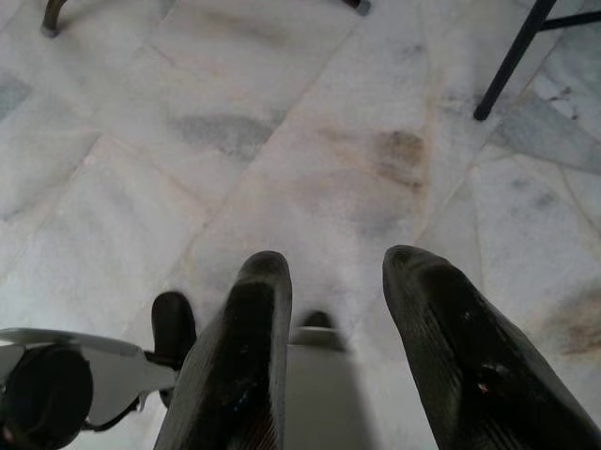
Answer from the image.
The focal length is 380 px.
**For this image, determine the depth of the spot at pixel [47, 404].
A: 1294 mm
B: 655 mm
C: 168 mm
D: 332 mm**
D

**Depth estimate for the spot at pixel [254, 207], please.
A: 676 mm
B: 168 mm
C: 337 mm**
A

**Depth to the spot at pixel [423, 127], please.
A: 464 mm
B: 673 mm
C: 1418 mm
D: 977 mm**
B

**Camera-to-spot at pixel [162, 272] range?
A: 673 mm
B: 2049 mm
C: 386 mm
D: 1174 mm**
A

